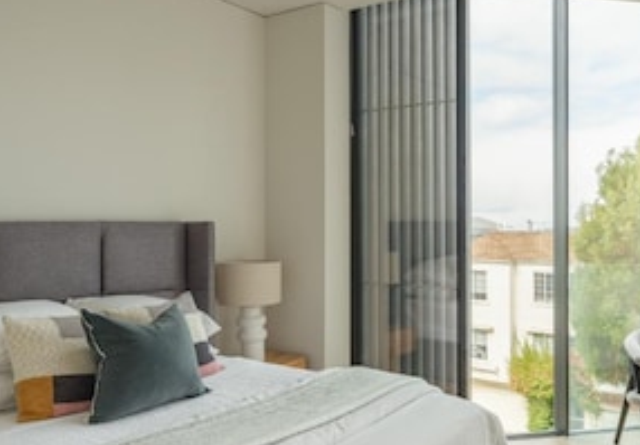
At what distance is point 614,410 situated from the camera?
3729 millimetres

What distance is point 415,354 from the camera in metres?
3.92

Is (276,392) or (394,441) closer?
(394,441)

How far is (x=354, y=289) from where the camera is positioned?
4.15m

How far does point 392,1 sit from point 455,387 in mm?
2462

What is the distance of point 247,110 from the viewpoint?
4.20 metres

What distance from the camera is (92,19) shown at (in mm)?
3420

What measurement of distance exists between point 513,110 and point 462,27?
0.59 meters

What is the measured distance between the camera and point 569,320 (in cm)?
376

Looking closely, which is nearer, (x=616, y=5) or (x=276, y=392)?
(x=276, y=392)

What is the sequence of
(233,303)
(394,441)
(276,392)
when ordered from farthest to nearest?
1. (233,303)
2. (276,392)
3. (394,441)

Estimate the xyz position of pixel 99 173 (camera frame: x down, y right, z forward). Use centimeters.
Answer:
(-23, -108, 340)

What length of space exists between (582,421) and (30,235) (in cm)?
328

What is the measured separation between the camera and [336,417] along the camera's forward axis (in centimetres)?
201

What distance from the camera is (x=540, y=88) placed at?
12.8 feet

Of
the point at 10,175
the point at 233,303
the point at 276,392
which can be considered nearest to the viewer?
the point at 276,392

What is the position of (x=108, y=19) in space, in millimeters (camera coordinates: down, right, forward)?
(-1003, -1032, 3484)

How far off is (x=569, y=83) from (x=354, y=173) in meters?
1.47

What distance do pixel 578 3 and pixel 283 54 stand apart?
188 cm

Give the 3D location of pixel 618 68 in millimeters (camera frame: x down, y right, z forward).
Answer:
(-961, 1889, 3836)

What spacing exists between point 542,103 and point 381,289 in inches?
61.4

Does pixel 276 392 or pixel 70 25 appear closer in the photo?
pixel 276 392

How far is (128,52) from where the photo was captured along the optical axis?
356 cm
